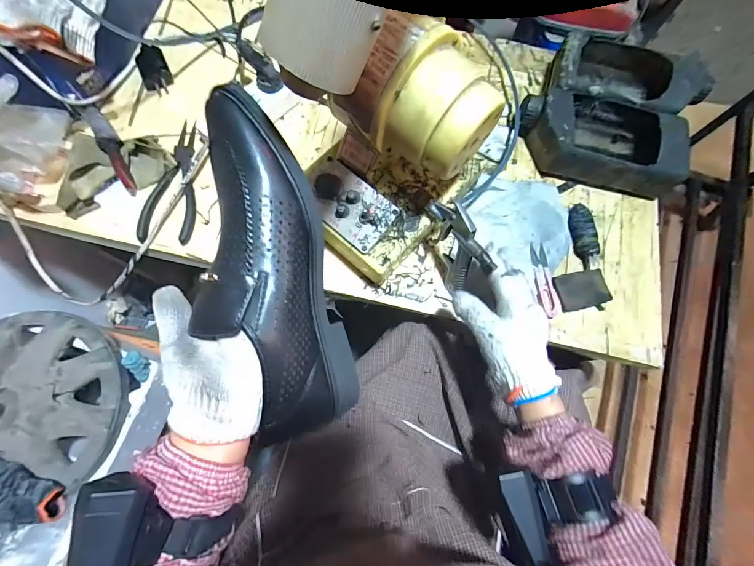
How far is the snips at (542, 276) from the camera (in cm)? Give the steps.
Edge pixels: (532, 243), (553, 318)
Real span ≈ 10.5 cm
Apparent span = sqrt((553 - 532)^2 + (318 - 243)^2) = 78 px
Focal length ≈ 340 px
Depth = focal length * real span / apparent span = 340 * 10.5 / 78 = 45.8 cm
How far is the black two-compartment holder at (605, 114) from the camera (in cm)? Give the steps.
Edge pixels: (521, 103), (689, 141)
Real span ≈ 25.8 cm
Apparent span = sqrt((689 - 521)^2 + (141 - 103)^2) = 172 px
Depth = focal length * real span / apparent span = 340 * 25.8 / 172 = 51.0 cm
